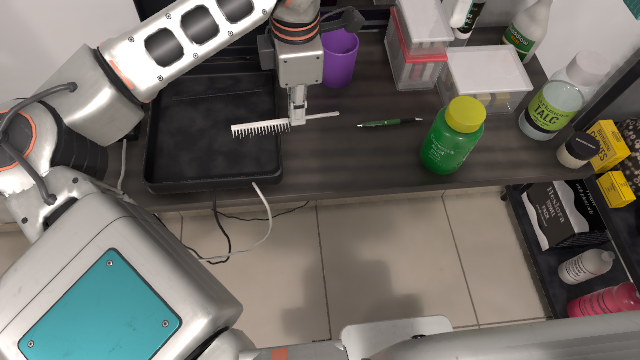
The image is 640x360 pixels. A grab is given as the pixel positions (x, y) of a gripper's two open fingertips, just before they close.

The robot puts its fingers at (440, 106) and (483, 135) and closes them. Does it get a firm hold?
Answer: Yes

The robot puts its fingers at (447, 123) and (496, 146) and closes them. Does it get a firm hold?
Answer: No

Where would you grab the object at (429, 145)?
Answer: [[436, 111], [484, 135]]

